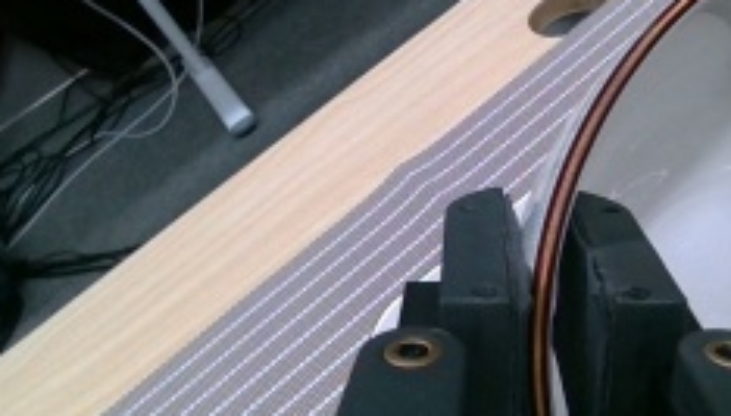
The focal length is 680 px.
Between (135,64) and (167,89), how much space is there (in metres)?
0.116

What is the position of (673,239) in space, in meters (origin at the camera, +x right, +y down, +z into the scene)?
(0.062, 0.006, 0.128)

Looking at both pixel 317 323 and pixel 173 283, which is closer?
pixel 317 323

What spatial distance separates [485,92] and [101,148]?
178.9 centimetres

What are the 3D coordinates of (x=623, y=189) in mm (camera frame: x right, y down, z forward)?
(48, -3, 120)

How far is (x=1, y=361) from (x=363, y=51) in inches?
56.92

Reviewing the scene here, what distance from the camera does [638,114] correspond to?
10.7 cm

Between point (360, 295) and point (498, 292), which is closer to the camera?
point (498, 292)

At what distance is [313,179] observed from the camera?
402 mm

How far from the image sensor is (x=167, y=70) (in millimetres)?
2094

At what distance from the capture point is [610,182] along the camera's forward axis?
0.386 ft

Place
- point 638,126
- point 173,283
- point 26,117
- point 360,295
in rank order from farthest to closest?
1. point 26,117
2. point 173,283
3. point 360,295
4. point 638,126

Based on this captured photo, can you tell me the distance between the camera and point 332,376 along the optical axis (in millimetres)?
300

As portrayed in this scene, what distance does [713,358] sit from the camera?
63 mm

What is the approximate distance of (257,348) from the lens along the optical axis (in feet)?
1.092

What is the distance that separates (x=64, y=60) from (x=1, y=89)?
0.584 ft

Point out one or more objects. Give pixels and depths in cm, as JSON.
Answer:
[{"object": "mat", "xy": [329, 311], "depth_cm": 32.8}, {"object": "table", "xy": [201, 229], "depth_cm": 41.9}]

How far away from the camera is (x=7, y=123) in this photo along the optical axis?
210.1 centimetres
